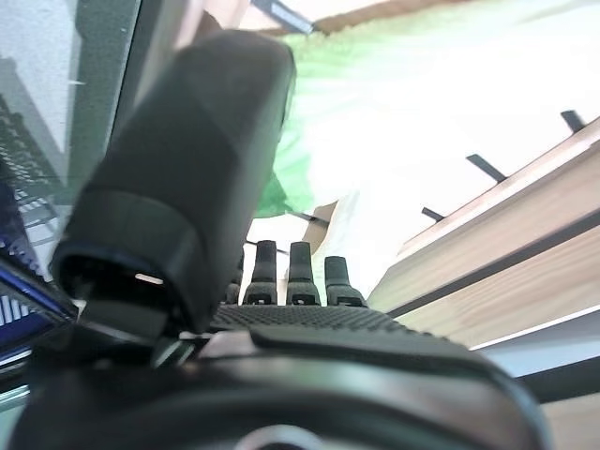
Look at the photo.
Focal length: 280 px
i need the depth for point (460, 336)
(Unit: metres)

0.323 m

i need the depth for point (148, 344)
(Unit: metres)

0.050 m

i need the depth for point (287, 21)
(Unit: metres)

0.179 m

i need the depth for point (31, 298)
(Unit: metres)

0.391 m

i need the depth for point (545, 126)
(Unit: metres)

0.266 m

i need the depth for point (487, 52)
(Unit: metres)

0.161 m

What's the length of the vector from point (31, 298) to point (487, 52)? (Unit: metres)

0.547 m

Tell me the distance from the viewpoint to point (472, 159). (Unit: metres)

0.293 m

